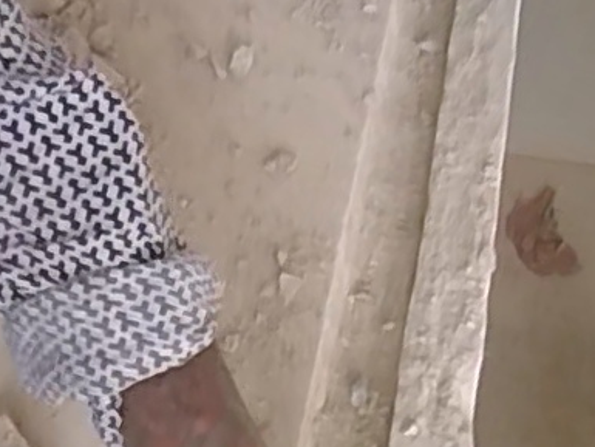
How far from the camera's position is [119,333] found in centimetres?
36.1

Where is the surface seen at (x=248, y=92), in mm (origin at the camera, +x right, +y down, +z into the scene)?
(-36, -97, 665)

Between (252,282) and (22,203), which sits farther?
(252,282)

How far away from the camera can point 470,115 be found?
68.6 centimetres

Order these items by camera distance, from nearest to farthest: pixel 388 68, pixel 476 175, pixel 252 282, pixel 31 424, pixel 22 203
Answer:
1. pixel 22 203
2. pixel 31 424
3. pixel 252 282
4. pixel 476 175
5. pixel 388 68

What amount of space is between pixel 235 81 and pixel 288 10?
0.083 metres

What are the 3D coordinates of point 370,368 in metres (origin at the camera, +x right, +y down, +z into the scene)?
(0.049, 0.098, 0.606)

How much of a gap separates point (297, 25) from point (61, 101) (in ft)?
1.180

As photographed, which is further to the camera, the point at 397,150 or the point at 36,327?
the point at 397,150

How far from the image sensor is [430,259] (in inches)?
24.49

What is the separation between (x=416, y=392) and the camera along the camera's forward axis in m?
0.574

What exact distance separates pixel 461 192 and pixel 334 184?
10.3cm

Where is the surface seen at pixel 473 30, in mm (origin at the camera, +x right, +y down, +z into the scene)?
(148, -162, 751)

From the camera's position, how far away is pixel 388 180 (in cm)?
69.6

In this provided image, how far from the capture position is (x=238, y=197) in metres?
0.615

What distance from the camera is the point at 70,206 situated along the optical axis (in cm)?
36.8

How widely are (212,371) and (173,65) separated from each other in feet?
1.187

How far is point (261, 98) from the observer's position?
0.660m

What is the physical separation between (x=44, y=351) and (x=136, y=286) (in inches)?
1.92

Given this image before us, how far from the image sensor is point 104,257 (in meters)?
0.365

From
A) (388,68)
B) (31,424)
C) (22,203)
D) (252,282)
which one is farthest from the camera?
(388,68)

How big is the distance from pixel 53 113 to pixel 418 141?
39.8cm

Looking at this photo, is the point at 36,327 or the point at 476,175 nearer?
the point at 36,327
